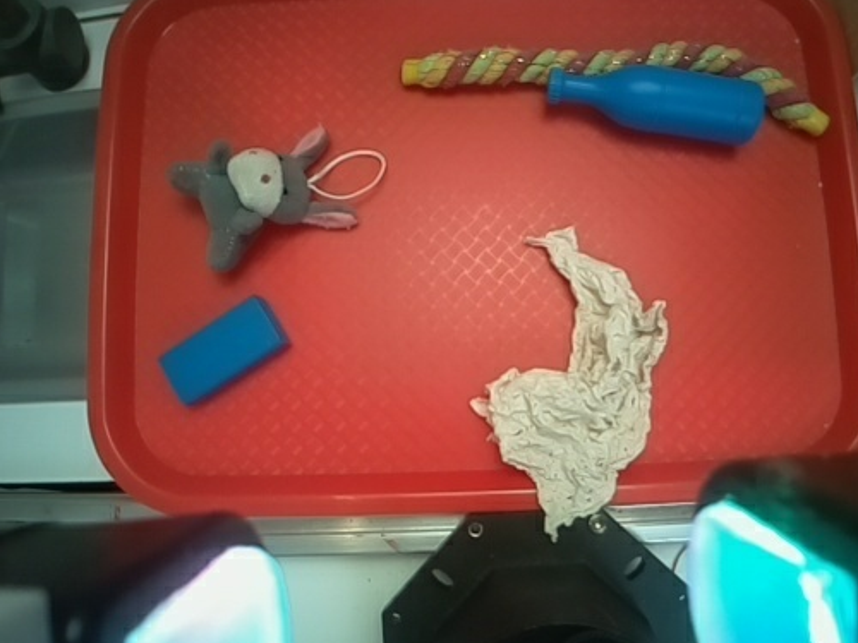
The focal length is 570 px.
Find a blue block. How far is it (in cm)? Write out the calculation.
Location: (223, 348)
Opposite edges: (171, 386), (276, 316)
Size in the image = √((276 − 171)² + (386 − 316)²) = 126 px
Physical size ≈ 6.3 cm
Depth = focal length × physical size / size in the image = 570 × 6.3 / 126 = 28.5 cm
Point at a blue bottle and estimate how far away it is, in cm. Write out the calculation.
Location: (659, 105)
Opposite edges: (548, 83), (765, 117)
Size in the image = √((765 − 548)² + (117 − 83)²) = 220 px
Physical size ≈ 11.1 cm
Depth = focal length × physical size / size in the image = 570 × 11.1 / 220 = 28.8 cm
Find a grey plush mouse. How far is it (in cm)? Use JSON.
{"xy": [256, 192], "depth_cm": 26.6}
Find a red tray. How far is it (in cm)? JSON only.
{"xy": [136, 186], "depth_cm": 28.9}
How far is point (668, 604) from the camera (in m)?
0.251
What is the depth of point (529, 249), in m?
0.294
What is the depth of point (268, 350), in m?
0.278
